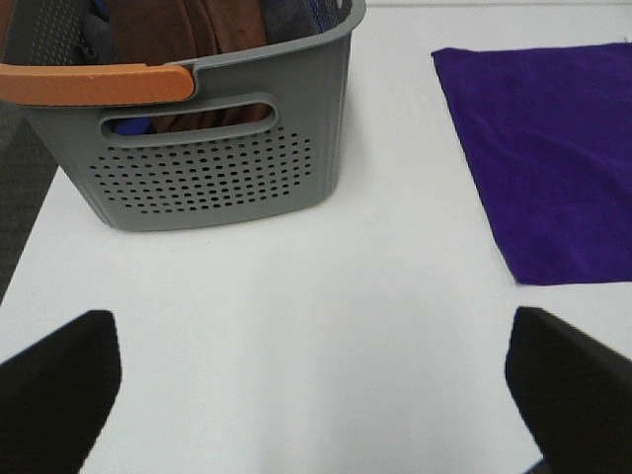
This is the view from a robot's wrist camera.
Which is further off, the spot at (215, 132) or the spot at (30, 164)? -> The spot at (30, 164)
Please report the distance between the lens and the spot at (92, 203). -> Roughly 16.4 in
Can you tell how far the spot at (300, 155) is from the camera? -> Roughly 15.6 in
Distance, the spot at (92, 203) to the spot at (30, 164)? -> Roughly 47.5 in
